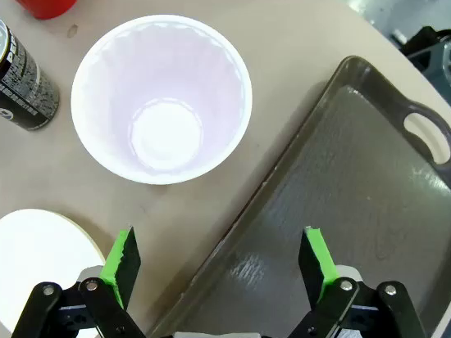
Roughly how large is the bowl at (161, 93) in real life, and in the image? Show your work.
Physical span ≈ 9.6 cm
Edges: (71, 99), (251, 99)
Span in the image = 251 - 71 = 180 px
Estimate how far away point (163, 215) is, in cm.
24.3
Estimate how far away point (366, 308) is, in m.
0.083
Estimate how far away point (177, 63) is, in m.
0.196
